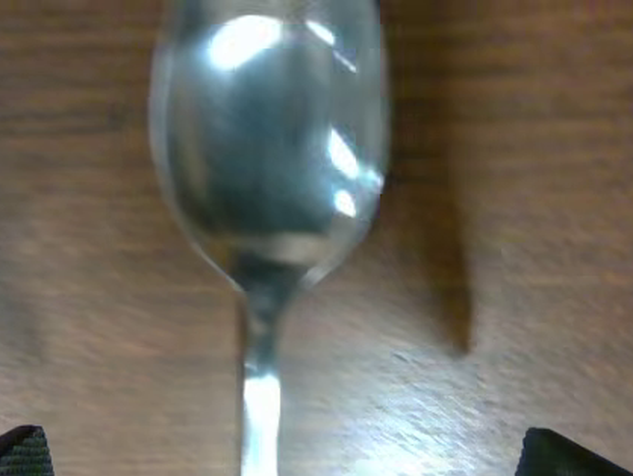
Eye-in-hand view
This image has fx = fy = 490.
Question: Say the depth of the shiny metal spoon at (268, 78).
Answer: ~8.9 centimetres

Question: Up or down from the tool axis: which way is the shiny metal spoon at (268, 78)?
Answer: up

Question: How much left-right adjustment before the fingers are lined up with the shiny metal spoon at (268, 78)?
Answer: left 0.2 centimetres

